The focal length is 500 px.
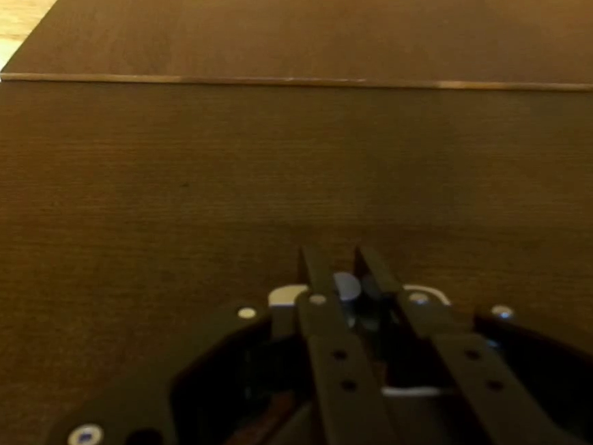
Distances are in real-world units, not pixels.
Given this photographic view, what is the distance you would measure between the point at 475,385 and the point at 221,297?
97mm

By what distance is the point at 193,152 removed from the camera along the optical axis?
23.1cm

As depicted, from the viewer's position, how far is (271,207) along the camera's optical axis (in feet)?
0.676

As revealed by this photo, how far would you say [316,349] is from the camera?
10.1 cm

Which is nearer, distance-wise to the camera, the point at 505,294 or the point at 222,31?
the point at 505,294

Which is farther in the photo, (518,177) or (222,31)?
(222,31)

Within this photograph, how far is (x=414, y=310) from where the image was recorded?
12.4 centimetres

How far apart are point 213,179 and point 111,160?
0.049m

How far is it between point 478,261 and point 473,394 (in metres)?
0.111

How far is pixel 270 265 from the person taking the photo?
0.183 m

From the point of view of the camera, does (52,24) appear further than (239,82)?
Yes

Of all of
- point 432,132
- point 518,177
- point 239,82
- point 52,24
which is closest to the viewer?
point 518,177

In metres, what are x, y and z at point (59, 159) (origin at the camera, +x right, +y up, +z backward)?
(-0.109, 0.029, -0.220)

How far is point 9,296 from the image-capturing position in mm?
163

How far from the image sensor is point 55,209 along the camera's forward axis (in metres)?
0.196

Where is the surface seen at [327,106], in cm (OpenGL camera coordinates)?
(1.6, 6.2, -27.0)

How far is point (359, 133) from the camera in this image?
0.829 feet

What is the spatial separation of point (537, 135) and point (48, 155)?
238 millimetres

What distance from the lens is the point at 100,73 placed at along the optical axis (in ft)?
0.914

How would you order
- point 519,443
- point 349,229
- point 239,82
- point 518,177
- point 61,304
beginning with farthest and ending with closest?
point 239,82 > point 518,177 > point 349,229 > point 61,304 > point 519,443

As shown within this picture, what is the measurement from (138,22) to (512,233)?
27.2cm

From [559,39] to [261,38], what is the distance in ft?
0.671

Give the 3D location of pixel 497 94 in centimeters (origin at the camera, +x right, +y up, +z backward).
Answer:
(11.2, 7.2, -29.5)
